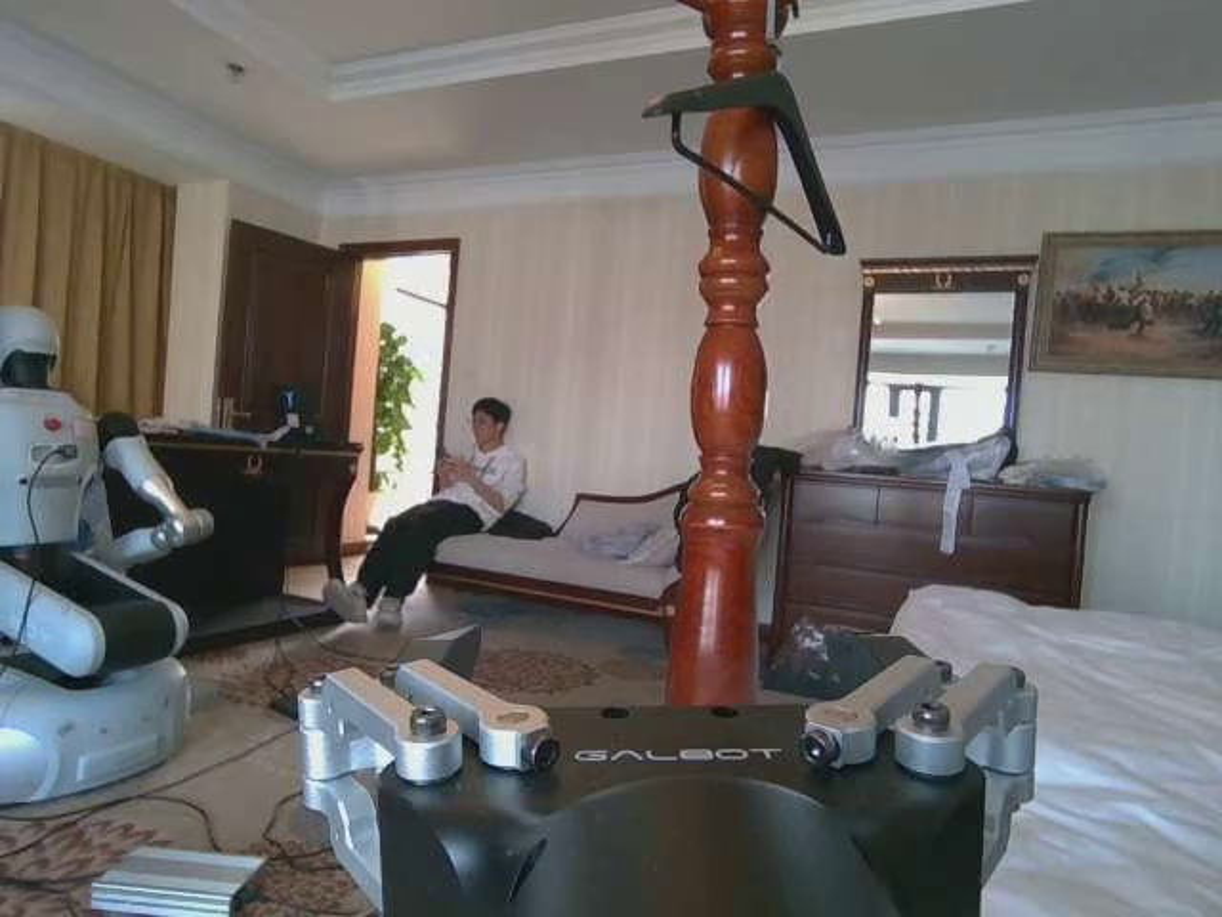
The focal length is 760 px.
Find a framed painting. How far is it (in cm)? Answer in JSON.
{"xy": [1127, 300], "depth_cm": 321.2}
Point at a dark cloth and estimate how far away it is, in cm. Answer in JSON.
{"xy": [396, 562], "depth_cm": 350.0}
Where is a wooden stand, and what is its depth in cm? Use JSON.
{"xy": [715, 654], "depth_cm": 76.7}
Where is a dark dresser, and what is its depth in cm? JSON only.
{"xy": [860, 533], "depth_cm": 317.1}
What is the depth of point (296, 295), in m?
4.588
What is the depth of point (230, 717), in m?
2.209
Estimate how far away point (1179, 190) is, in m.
3.160
